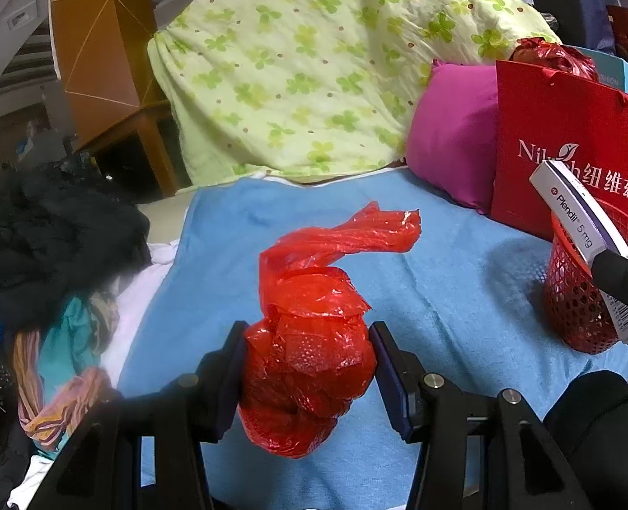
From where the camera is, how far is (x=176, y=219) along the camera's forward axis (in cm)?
78.6

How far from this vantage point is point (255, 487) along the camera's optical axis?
21.9 cm

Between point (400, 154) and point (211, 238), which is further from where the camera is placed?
point (400, 154)

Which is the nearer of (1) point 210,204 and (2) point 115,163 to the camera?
(1) point 210,204

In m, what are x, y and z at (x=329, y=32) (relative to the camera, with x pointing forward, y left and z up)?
(0.818, -0.066, 0.861)

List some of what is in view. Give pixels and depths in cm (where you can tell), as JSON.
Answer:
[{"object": "red mesh basket", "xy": [578, 308]}, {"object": "green clover quilt", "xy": [307, 60], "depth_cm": 88.0}, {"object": "magenta cushion", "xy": [452, 146], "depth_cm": 52.9}, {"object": "blue towel", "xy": [442, 272], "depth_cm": 41.3}, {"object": "crumpled red plastic bag", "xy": [307, 353], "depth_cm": 8.2}]

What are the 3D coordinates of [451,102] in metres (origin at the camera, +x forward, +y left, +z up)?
(0.535, -0.333, 0.367)

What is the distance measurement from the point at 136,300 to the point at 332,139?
817mm

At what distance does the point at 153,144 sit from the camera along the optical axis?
872 millimetres

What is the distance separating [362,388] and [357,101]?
1.075 meters

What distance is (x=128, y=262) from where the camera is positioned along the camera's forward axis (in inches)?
24.88

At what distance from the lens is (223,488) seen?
0.222m

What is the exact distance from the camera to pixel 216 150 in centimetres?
105.2

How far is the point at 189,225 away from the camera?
0.721 meters

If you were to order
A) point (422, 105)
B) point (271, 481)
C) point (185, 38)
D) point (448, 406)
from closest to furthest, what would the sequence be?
point (448, 406) < point (271, 481) < point (422, 105) < point (185, 38)

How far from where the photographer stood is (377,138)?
93.6 cm

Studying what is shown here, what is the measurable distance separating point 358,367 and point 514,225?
546 millimetres

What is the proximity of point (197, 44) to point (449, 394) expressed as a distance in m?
1.273
